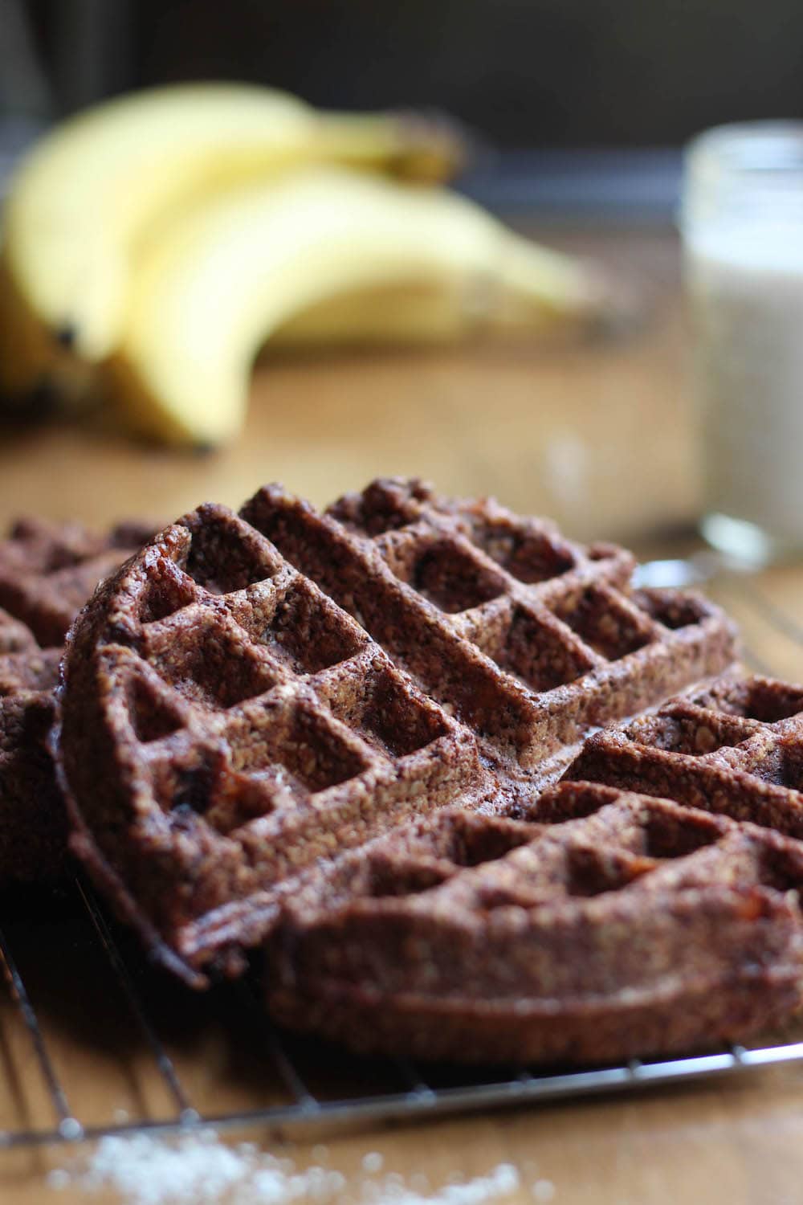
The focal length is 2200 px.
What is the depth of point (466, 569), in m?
0.50
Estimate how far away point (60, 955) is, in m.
0.46
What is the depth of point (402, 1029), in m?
0.42
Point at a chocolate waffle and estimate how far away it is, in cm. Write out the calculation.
Pixel: (336, 696)
Endpoints: (67, 792), (697, 599)
Size in pixels = sqrt((697 - 67)**2 + (792 - 599)**2) = 659 px
Real size ~ 14.0 cm
Depth = focal length * real size / size in pixels = 2200 * 14.0 / 659 = 46.7 cm
